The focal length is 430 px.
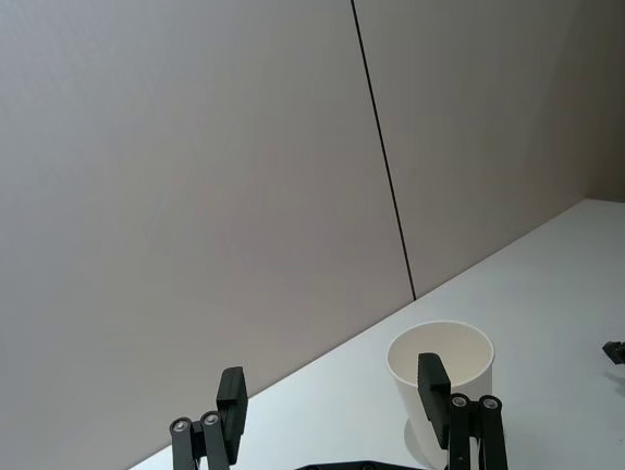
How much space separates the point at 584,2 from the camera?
2.510 feet

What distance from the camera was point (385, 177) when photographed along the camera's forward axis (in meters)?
0.631

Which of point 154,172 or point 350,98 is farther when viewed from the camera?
point 350,98

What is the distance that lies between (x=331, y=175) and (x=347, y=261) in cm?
13.0

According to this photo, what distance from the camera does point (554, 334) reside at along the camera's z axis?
552 mm

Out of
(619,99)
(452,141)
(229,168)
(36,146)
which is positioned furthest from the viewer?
(619,99)

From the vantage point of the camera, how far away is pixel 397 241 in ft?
2.197

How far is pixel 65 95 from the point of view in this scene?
41.2 cm

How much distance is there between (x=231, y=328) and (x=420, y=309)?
0.288 meters

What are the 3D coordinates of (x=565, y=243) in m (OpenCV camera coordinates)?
(0.437, 0.015, 0.737)

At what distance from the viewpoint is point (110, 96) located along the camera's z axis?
0.431m

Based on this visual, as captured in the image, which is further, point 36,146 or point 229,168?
point 229,168

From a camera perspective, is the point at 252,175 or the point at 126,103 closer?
the point at 126,103

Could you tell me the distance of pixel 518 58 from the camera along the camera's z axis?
712 millimetres

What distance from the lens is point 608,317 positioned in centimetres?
56.2

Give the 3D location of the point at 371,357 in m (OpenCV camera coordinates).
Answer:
(0.081, 0.166, 0.582)

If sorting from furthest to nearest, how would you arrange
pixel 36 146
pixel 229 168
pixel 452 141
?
pixel 452 141 → pixel 229 168 → pixel 36 146

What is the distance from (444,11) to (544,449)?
571 mm

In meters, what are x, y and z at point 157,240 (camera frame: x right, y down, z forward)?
(-0.177, 0.006, 0.487)

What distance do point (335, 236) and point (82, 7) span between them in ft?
1.284

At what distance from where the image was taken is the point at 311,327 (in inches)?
24.45

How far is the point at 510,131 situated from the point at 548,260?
0.750 ft

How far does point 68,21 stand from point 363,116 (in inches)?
14.00
